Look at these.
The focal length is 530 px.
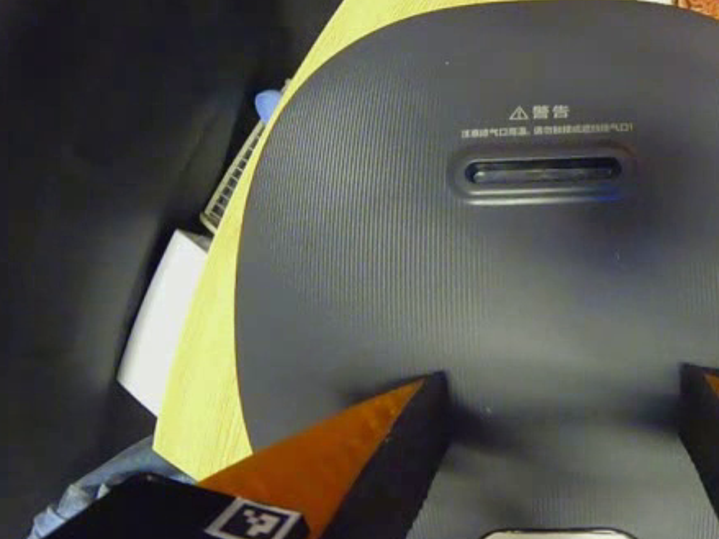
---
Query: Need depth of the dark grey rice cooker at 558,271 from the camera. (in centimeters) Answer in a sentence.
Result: The depth of the dark grey rice cooker at 558,271 is 15.3 cm.
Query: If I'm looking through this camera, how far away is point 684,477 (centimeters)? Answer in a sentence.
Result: The scene depth at point 684,477 is 13.1 cm.
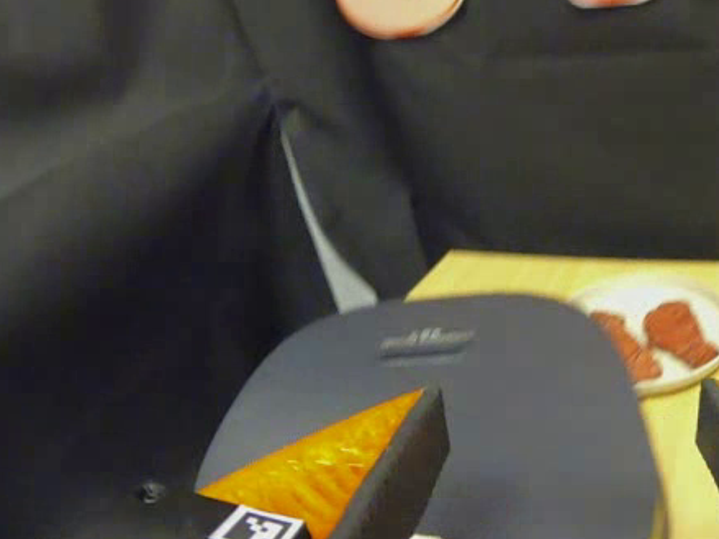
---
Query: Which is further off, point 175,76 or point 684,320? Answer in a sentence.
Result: Between point 684,320 and point 175,76, the one that lies farther from the camera is point 175,76.
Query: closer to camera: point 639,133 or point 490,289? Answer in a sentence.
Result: Of point 639,133 and point 490,289, the camera is closer to point 639,133.
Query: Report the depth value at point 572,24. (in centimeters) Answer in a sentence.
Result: The scene depth at point 572,24 is 54.4 cm.
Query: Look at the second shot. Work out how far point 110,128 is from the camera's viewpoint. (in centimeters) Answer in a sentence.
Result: The photo places point 110,128 at a depth of 75.6 cm.
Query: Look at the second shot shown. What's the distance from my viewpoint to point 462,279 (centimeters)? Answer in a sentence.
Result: The distance between the lens and point 462,279 is 78.2 cm.
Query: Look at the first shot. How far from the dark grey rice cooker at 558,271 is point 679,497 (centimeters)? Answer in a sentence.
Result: The vector from point 679,497 to the dark grey rice cooker at 558,271 has a length of 9.4 cm.
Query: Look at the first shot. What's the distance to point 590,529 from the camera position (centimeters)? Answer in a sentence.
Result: From the lens, point 590,529 is about 14.1 cm away.
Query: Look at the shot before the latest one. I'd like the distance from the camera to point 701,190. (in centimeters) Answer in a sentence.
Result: The camera sees point 701,190 at a depth of 13.6 cm.
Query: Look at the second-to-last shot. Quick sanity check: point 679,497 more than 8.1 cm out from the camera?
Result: Yes
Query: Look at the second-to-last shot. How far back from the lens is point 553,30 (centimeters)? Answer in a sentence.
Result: The range from the camera to point 553,30 is 16.3 cm.
